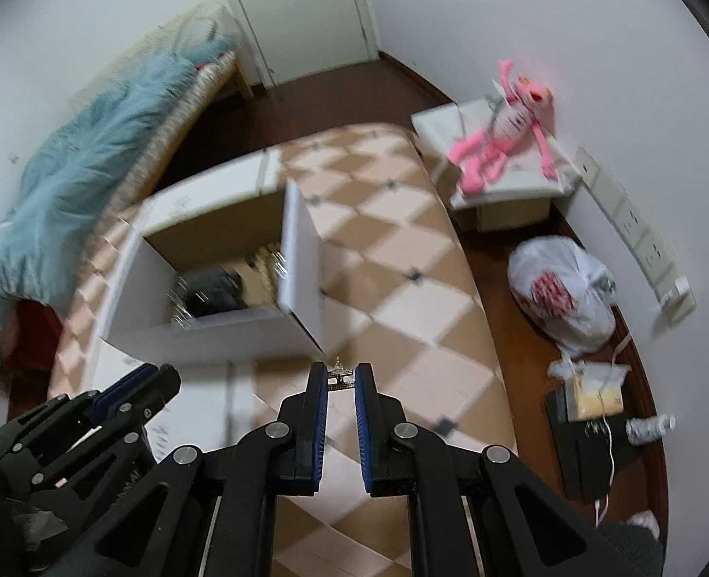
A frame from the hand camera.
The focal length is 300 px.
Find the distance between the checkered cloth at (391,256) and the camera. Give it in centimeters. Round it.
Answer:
26 cm.
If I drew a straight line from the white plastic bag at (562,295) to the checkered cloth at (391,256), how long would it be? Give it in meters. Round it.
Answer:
0.42 m.
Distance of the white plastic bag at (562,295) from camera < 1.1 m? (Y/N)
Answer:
Y.
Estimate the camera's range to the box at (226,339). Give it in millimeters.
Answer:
190 mm.
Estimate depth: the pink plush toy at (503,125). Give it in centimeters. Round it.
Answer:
62 cm.
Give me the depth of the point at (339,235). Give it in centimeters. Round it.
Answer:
28 cm.
